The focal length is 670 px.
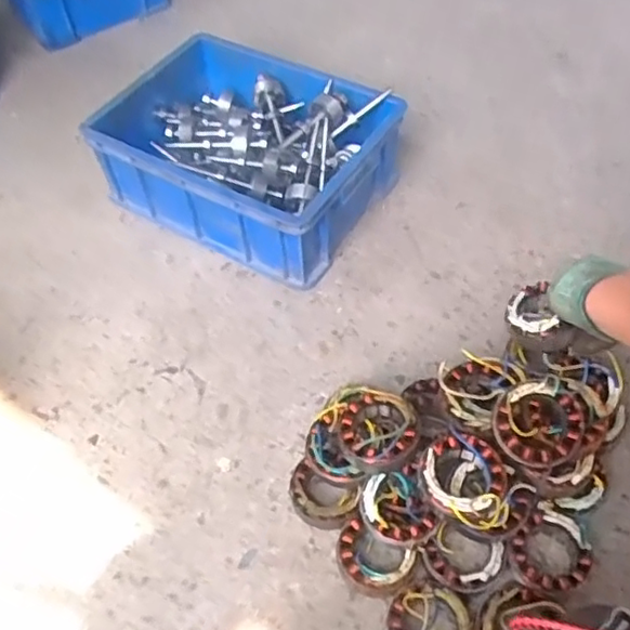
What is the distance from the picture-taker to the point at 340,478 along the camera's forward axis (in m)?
0.733

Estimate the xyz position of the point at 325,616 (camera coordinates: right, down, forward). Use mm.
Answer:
(11, 319, 713)

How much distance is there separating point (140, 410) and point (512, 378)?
1.518 feet

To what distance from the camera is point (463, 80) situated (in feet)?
4.144

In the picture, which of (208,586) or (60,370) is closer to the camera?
(208,586)

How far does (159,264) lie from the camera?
3.367ft

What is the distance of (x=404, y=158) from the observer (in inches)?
44.23

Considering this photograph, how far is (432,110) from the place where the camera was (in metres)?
1.244

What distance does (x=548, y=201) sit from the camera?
107.9 centimetres

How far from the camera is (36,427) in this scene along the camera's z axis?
857mm

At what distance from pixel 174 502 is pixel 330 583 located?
0.670 ft

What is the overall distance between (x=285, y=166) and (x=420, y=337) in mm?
301

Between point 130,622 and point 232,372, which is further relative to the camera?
point 232,372

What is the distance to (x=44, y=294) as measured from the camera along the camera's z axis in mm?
992

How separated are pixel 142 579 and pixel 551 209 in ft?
2.631

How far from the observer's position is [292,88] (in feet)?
3.520

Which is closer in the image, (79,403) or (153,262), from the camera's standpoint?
(79,403)

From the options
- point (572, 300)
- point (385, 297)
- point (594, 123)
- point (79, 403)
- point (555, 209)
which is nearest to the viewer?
point (572, 300)

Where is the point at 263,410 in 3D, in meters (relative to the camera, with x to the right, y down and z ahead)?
(-0.066, 0.123, 0.866)

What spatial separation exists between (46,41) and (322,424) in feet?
3.570

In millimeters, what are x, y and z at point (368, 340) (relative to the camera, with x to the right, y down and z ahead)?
(73, 35, 923)

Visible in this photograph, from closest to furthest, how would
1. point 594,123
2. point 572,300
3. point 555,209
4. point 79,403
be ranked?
point 572,300 → point 79,403 → point 555,209 → point 594,123

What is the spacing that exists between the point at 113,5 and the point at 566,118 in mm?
933
